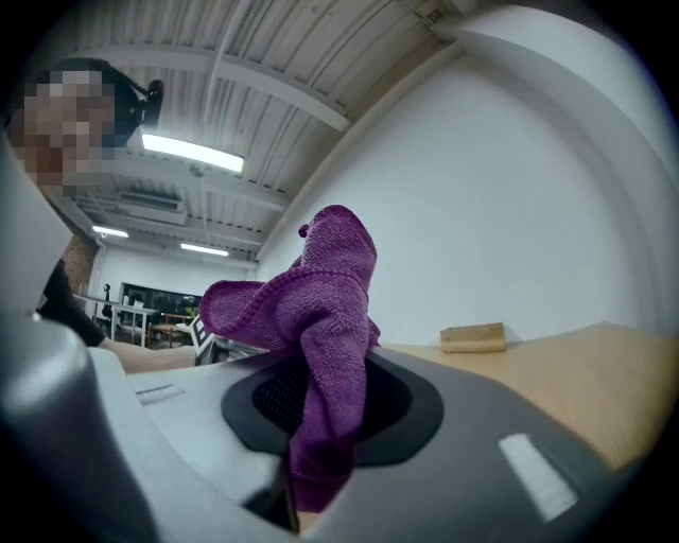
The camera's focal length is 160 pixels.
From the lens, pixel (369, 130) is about 1162 mm away.
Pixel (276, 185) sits 2242 mm from the camera.
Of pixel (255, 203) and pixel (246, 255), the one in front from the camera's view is pixel (255, 203).
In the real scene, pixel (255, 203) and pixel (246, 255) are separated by 1998 mm, point to point.
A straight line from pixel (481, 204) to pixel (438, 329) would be 566 mm long.
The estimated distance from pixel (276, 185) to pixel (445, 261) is 2479 mm.
